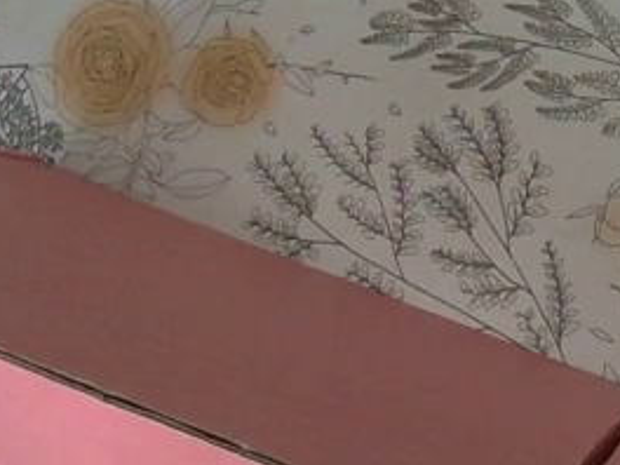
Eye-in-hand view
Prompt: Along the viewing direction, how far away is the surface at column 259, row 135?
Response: 274 mm

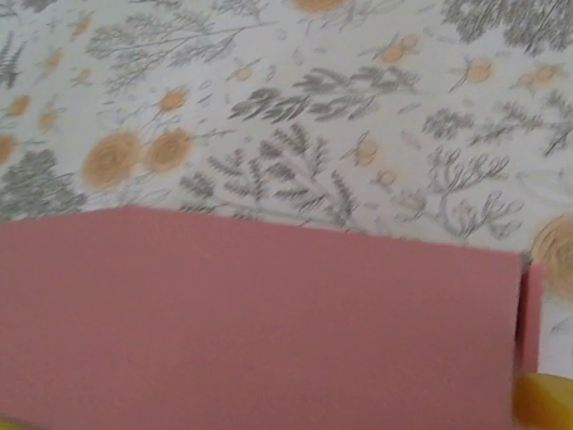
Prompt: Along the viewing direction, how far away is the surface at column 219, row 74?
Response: 304 mm

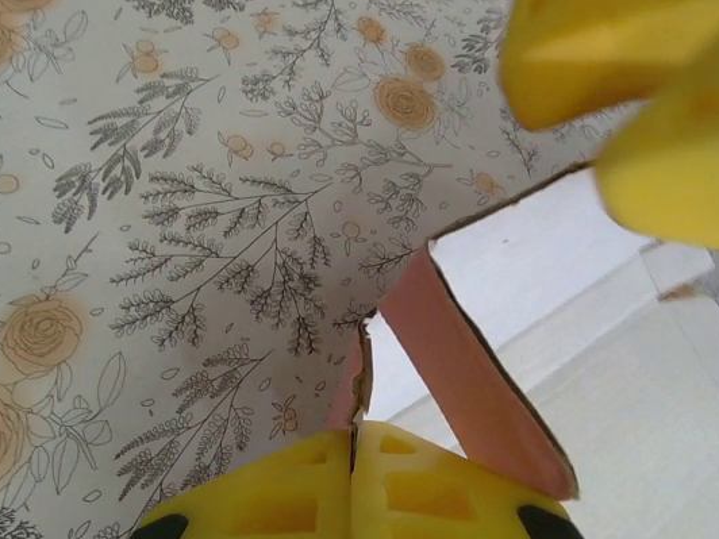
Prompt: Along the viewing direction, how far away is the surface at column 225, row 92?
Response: 262 mm

